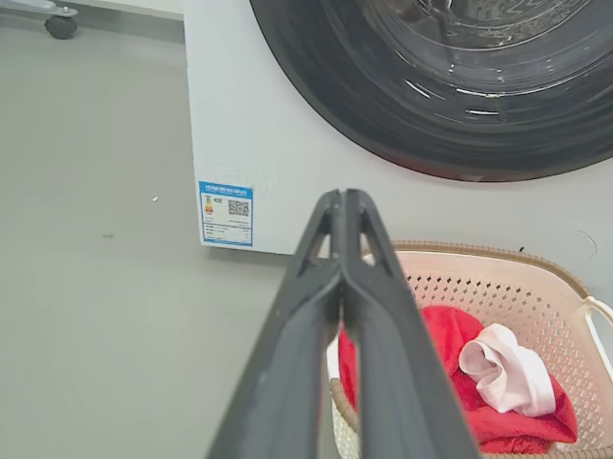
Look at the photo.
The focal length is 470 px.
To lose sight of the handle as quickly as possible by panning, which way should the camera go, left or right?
left

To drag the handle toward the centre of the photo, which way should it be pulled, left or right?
left

